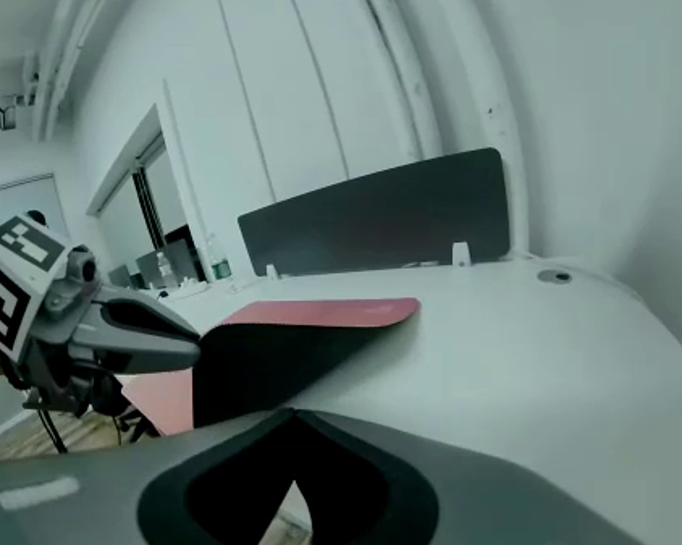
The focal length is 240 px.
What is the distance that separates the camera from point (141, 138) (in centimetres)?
111.3

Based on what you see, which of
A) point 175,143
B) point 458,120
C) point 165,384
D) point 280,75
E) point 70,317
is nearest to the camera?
point 70,317

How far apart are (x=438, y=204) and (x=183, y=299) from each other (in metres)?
0.96

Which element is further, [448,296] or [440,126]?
[440,126]

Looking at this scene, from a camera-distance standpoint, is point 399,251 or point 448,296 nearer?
point 448,296

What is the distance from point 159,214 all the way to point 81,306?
1784 millimetres

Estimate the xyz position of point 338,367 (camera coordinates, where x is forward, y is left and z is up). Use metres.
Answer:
(0.308, 0.001, -0.125)

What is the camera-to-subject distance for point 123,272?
1.57m

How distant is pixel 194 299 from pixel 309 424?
91.1 cm

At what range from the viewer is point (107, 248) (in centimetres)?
195.4

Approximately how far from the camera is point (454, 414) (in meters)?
0.21

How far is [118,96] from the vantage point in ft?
3.31

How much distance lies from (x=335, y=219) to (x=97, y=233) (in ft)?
9.43

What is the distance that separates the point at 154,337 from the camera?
15.2cm

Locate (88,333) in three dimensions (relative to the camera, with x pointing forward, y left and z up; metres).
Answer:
(0.114, 0.178, -0.041)

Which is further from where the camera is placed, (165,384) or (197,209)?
(197,209)

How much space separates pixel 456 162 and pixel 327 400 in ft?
1.75

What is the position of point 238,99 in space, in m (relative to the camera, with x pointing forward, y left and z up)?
(0.775, 0.360, 0.666)

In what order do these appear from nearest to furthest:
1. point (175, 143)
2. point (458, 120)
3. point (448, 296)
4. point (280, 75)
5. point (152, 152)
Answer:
1. point (448, 296)
2. point (458, 120)
3. point (280, 75)
4. point (175, 143)
5. point (152, 152)

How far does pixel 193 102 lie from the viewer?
84.6 centimetres

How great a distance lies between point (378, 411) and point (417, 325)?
0.17 m

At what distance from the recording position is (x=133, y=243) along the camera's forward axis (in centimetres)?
166.2

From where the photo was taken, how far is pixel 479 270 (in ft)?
1.74
